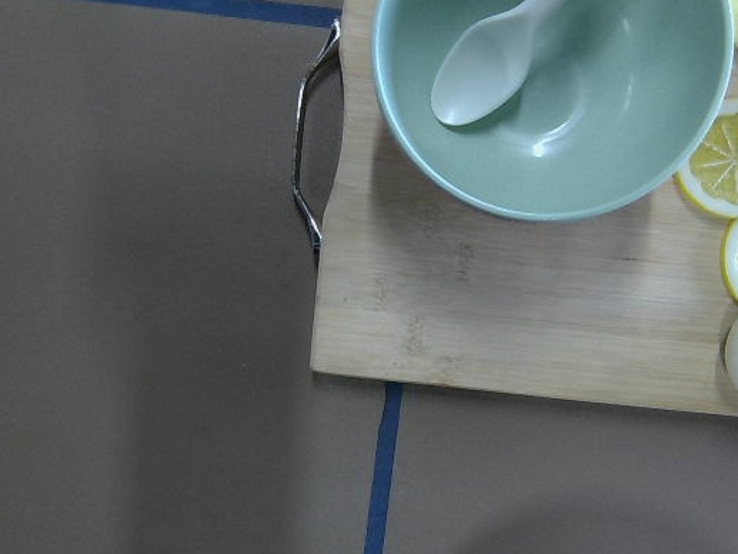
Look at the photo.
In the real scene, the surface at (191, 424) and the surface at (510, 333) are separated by 6.7 in, point to point.
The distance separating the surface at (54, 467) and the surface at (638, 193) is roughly 12.4 in.
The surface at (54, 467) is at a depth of 13.8 in.
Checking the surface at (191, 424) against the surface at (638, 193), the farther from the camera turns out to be the surface at (191, 424).
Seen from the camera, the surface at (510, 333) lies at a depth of 13.0 in.
